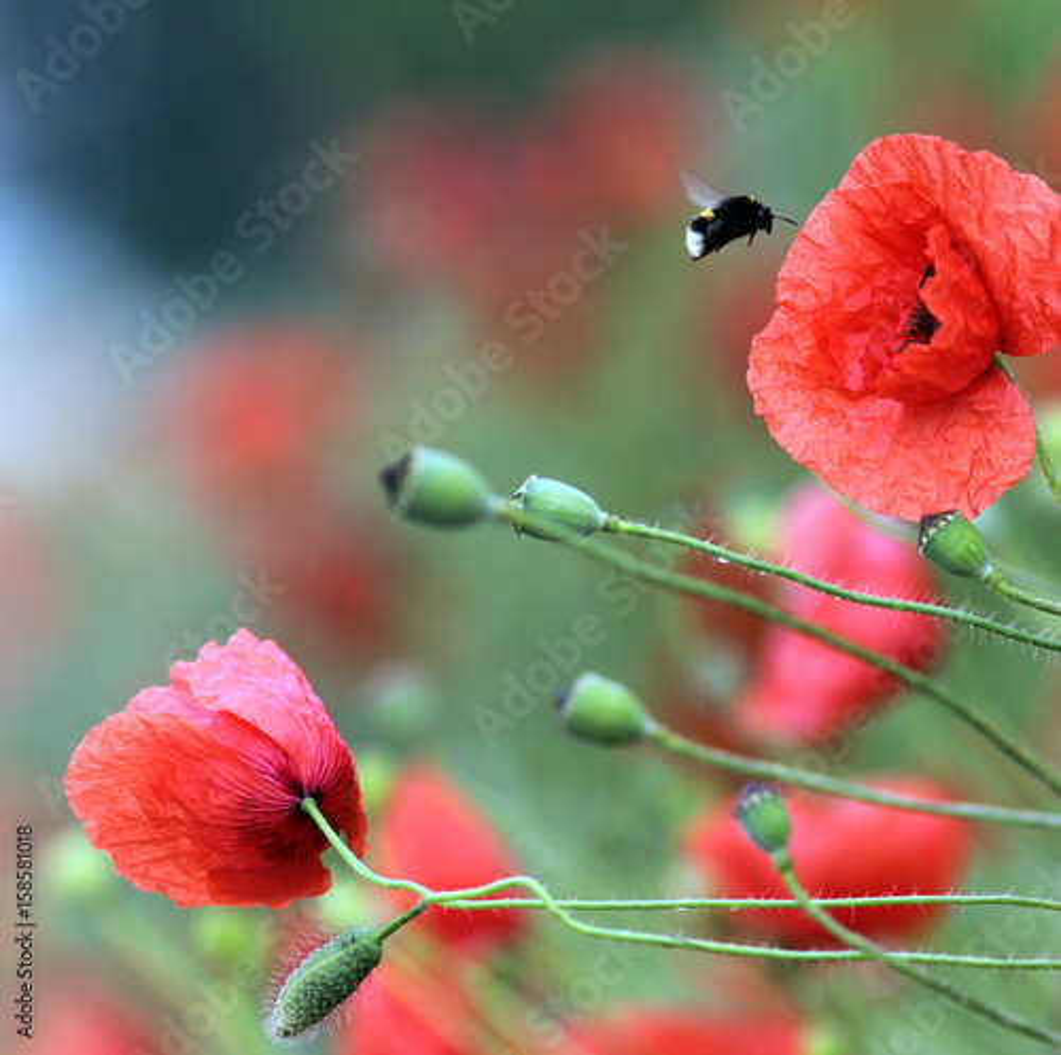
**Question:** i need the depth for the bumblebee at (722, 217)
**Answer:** about 0.491 m

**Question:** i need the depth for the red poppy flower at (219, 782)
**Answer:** about 0.396 m

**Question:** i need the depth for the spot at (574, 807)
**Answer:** about 0.726 m

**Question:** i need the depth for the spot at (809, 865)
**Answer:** about 0.523 m

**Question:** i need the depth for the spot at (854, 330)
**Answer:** about 0.410 m

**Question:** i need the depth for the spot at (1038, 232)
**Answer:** about 0.384 m

